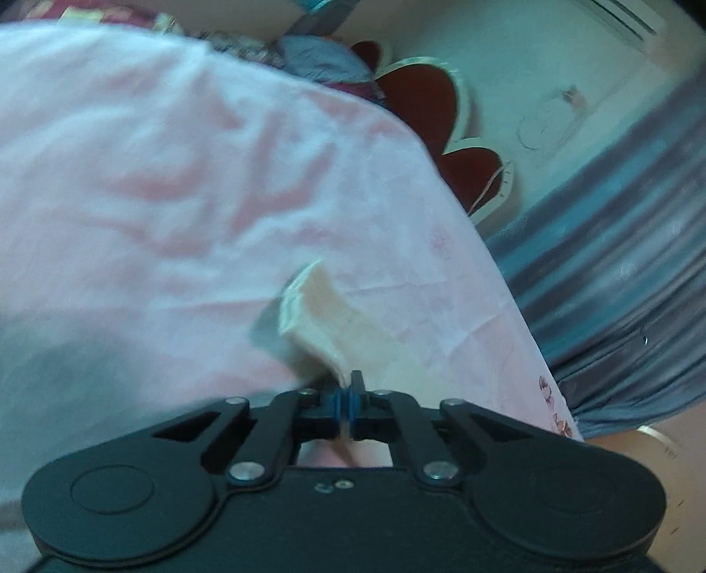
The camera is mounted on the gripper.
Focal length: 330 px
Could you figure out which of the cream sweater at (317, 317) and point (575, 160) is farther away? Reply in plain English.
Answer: Between the cream sweater at (317, 317) and point (575, 160), the greater distance from the camera belongs to point (575, 160).
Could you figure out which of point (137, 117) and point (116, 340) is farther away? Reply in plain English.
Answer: Between point (137, 117) and point (116, 340), the greater distance from the camera belongs to point (137, 117).
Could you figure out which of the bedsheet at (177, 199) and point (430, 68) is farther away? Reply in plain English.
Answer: Between the bedsheet at (177, 199) and point (430, 68), the greater distance from the camera belongs to point (430, 68).
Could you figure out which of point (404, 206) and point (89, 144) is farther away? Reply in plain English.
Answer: Between point (404, 206) and point (89, 144), the greater distance from the camera belongs to point (404, 206).
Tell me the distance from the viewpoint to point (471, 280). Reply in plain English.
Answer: From the lens, point (471, 280) is about 0.326 m away.
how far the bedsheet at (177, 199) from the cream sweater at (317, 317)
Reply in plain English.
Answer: In the real scene, the bedsheet at (177, 199) and the cream sweater at (317, 317) are separated by 0.089 m, point to point.
